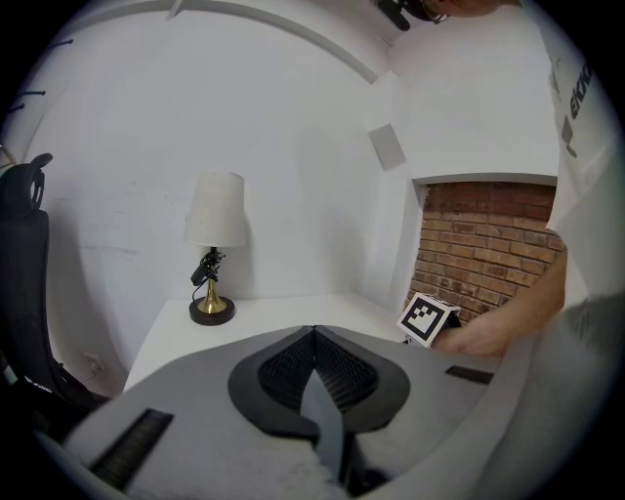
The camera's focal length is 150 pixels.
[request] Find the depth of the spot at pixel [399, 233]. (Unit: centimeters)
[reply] ~68.6 cm
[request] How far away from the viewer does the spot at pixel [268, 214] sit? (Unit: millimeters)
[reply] ~498 mm
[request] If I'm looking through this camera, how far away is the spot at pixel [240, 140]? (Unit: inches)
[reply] ~15.8 in
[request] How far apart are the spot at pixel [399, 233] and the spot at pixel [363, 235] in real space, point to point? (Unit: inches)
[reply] ~7.4 in
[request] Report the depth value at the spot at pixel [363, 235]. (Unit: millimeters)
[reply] ~758 mm
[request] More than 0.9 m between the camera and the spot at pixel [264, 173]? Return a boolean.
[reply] false
